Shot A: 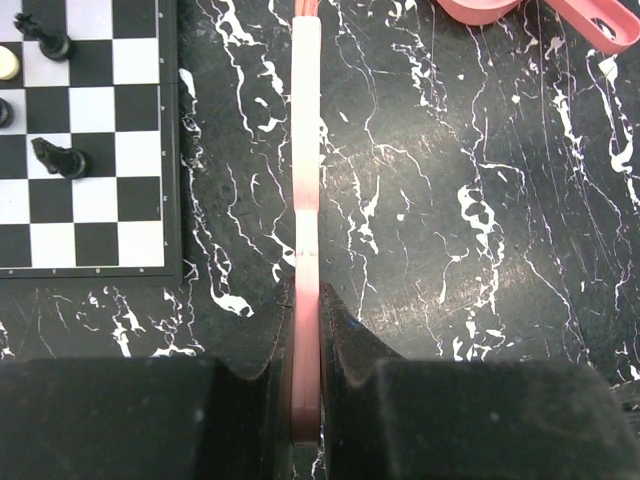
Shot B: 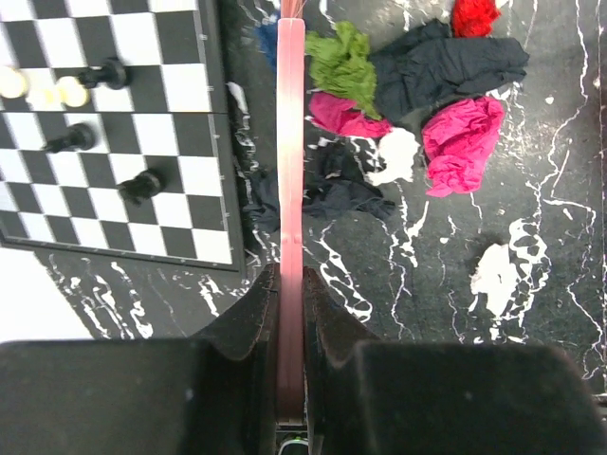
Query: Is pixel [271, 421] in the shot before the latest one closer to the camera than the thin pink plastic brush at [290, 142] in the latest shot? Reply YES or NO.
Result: YES
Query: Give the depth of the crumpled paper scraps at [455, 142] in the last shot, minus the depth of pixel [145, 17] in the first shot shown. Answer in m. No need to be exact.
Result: -0.05 m
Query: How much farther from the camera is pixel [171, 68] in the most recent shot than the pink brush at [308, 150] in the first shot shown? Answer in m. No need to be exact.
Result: 0.15 m
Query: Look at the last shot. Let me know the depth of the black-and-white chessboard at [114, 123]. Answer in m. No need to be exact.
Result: approx. 0.32 m
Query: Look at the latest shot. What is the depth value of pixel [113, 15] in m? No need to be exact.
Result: approx. 0.28 m
